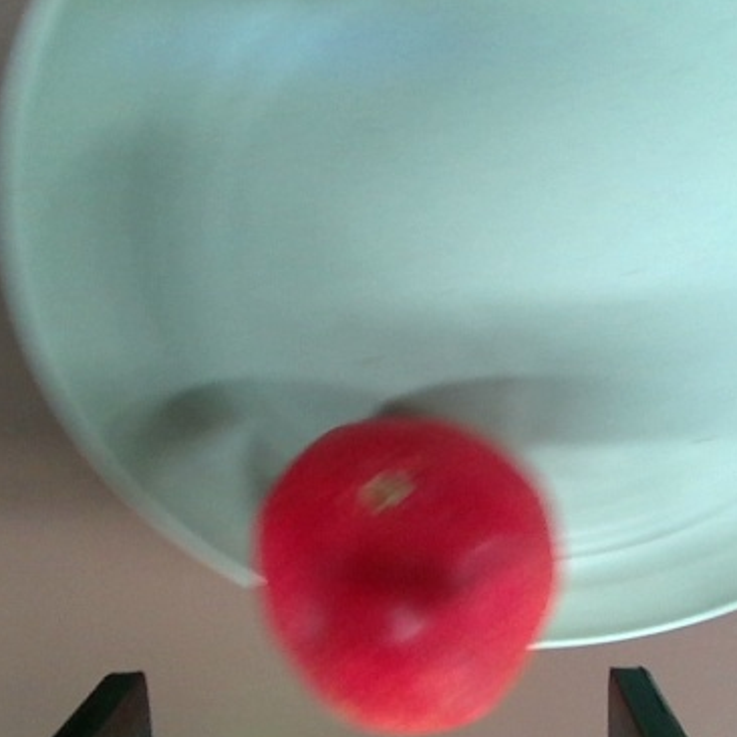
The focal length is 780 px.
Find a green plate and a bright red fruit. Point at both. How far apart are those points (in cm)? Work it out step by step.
Green plate: pixel (588, 220), depth ≈ 18.0 cm
Bright red fruit: pixel (409, 574), depth ≈ 16.5 cm
Gap across the image ≈ 8.9 cm
Depth gap = 18.0 − 16.5 = 1.5 cm
Total distance = √(gap across the image² + depth gap²) = √(8.9² + 1.5²) = 9.0 cm
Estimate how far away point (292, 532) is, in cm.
17.7
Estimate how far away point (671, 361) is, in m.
0.202
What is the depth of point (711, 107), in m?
0.164
